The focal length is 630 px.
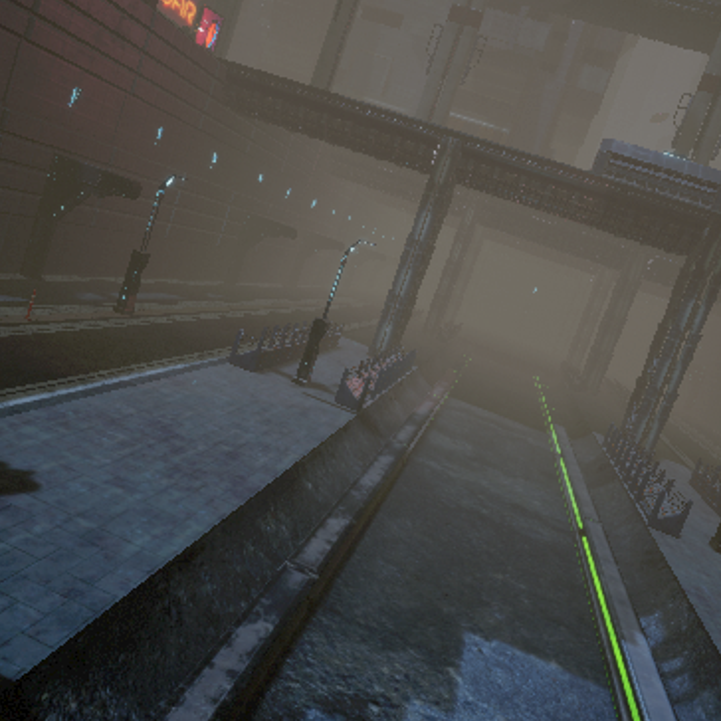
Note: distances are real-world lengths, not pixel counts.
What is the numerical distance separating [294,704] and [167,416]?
809 centimetres

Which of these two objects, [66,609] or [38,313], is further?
[38,313]

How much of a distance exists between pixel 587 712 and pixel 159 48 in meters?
28.6

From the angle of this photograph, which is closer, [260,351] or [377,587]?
[377,587]

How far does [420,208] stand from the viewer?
31812mm

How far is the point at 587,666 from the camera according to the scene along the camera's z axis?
1336cm

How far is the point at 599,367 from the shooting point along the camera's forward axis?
52.0 metres

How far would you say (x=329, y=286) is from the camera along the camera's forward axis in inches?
2622

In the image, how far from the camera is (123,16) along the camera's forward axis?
2473cm

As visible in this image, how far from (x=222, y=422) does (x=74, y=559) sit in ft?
24.3

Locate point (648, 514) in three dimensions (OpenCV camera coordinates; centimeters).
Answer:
(967, 505, 2121)

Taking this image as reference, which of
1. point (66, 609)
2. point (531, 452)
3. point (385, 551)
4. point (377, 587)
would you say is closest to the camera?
point (66, 609)

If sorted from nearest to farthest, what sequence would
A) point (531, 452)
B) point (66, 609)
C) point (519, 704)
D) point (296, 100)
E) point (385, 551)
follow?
point (66, 609)
point (519, 704)
point (385, 551)
point (531, 452)
point (296, 100)

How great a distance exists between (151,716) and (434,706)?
4527 millimetres

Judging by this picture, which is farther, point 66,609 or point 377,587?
point 377,587

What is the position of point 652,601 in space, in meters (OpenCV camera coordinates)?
(7.58, 6.15, 16.58)

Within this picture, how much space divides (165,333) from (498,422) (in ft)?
59.3

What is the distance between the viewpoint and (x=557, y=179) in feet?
96.8

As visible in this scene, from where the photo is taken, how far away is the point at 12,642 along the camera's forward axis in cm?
770

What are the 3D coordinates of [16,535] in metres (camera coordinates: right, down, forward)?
(-4.92, 2.47, 9.58)

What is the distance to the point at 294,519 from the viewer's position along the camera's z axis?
14.7m

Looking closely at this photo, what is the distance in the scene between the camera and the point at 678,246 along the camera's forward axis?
29.0 m

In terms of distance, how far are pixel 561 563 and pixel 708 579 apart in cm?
392
